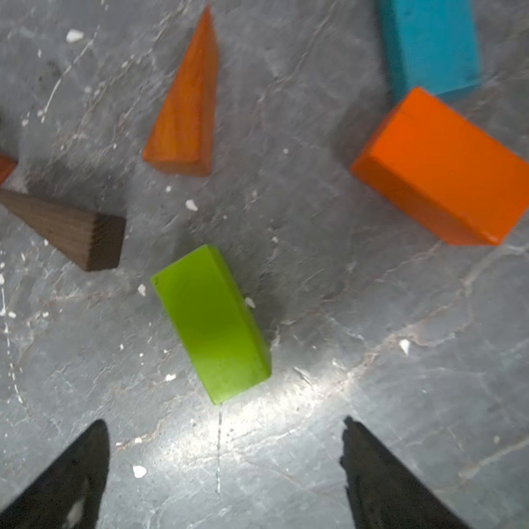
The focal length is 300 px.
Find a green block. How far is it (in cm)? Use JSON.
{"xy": [198, 291], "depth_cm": 13.0}
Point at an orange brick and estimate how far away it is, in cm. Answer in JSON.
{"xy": [433, 164], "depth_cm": 11.6}
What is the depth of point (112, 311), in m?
0.164
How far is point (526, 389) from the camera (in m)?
0.144
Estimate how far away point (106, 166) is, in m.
0.159
